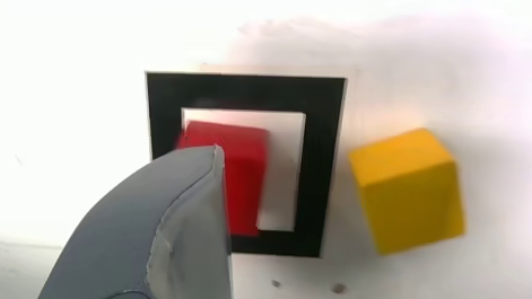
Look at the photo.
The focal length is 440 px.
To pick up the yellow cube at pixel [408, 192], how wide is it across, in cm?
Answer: About 4.2 cm, judging by the image.
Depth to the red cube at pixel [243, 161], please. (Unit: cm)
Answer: 19.2 cm from the camera.
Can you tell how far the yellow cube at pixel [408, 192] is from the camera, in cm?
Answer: Depth: 19.3 cm.
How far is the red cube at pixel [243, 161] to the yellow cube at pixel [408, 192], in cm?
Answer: Close to 7.4 cm.
